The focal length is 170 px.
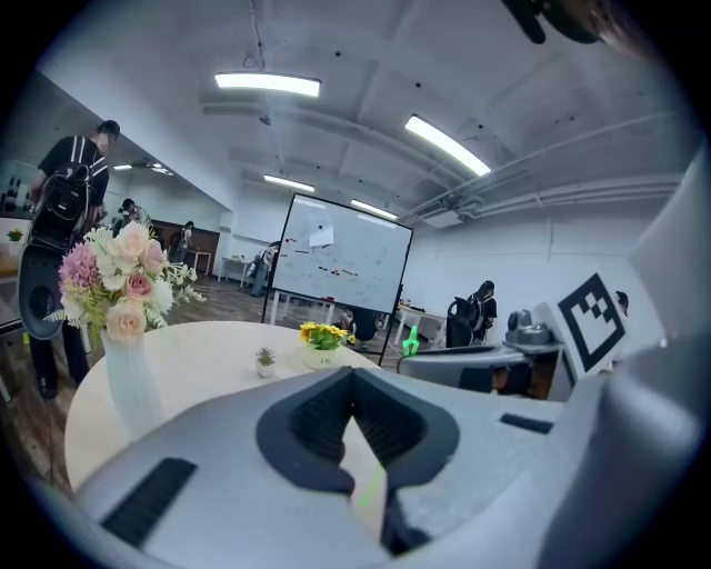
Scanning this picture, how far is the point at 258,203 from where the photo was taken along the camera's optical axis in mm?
4012

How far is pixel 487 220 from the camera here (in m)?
2.686

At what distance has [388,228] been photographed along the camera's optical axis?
1502 mm

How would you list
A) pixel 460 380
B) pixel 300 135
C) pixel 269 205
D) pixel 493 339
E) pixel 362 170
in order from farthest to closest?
pixel 269 205 > pixel 362 170 > pixel 300 135 > pixel 493 339 > pixel 460 380

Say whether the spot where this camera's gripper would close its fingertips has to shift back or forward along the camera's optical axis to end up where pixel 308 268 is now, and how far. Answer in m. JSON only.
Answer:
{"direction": "forward", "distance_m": 1.299}

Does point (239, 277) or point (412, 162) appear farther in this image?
point (239, 277)

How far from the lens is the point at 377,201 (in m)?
3.958

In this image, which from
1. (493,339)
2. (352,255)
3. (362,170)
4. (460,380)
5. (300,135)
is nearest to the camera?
(460,380)

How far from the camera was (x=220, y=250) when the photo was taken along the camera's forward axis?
12.706 ft

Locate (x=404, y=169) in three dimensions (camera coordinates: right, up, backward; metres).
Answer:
(1.015, 2.259, -2.850)

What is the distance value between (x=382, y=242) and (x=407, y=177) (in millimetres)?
2566

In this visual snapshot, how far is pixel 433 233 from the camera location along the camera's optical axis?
13.459 feet

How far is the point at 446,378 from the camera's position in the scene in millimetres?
107

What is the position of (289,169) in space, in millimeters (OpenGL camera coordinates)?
(-1488, 2672, -3322)

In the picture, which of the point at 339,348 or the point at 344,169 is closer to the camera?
the point at 339,348

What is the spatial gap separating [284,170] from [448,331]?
171.10 inches

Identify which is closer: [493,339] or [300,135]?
[493,339]

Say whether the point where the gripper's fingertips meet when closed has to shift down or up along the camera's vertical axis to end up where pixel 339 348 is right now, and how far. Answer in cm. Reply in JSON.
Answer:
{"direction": "down", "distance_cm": 26.5}

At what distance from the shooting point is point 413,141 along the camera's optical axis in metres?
2.130

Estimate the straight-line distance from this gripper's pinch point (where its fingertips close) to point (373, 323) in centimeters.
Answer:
228.3

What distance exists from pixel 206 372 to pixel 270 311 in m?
2.875

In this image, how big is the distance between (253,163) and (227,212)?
1.612m

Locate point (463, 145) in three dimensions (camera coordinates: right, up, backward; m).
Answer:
(1.210, 1.527, -1.322)

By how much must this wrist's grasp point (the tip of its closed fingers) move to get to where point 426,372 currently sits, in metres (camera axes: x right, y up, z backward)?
(0.050, -0.017, -0.008)

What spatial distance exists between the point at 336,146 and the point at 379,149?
927 millimetres

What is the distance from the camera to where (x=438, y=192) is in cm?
325.9

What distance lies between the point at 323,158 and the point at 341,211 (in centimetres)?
263.6
